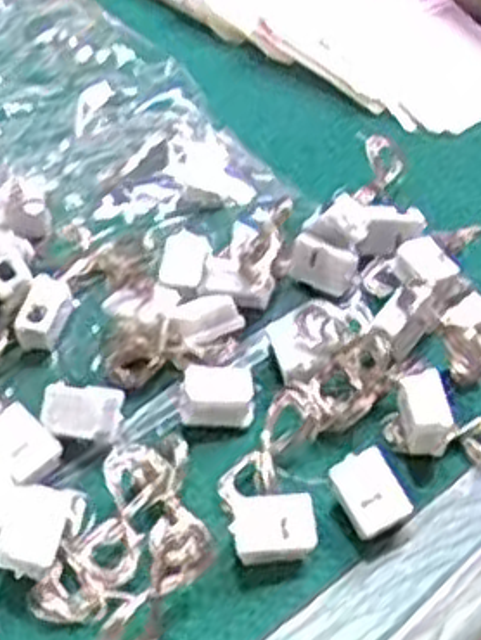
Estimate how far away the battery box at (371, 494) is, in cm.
38.0
